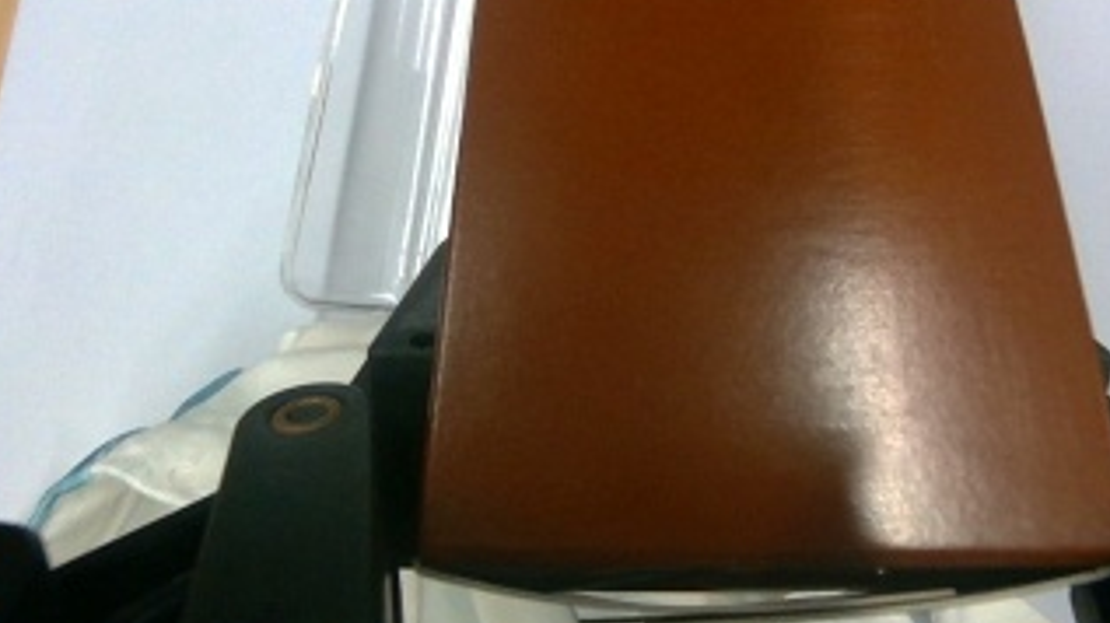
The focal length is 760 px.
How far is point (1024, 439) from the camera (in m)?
0.069
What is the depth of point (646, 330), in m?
0.073
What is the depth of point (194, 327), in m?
0.286
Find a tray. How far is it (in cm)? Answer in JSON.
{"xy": [358, 99], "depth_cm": 29.0}
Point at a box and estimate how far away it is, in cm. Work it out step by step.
Position in the image: (768, 204)
Edge pixels: (456, 217), (1062, 217)
Size in pixels = 1062 - 456 = 606 px
Physical size: about 6.1 cm
Depth = focal length * physical size / size in pixels = 760 * 6.1 / 606 = 7.7 cm
